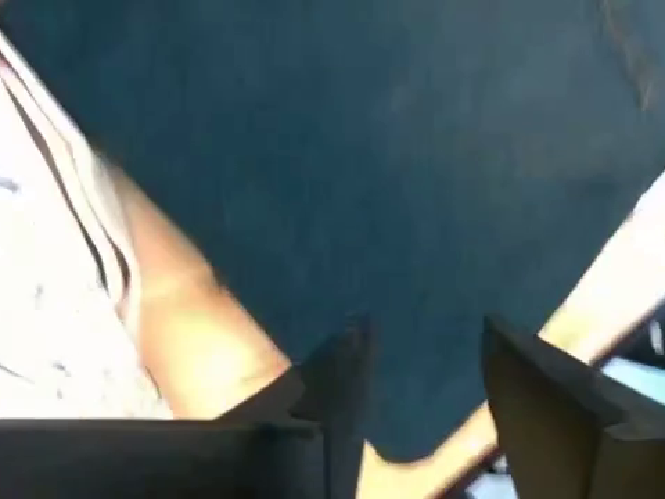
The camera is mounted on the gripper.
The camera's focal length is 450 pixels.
sideways move needed to align with the cloth near (x=498, y=110) in inches? Right: 2.5 in.
What's the depth of the cloth near (x=498, y=110) in this frame in inches? Approx. 10.4 in.
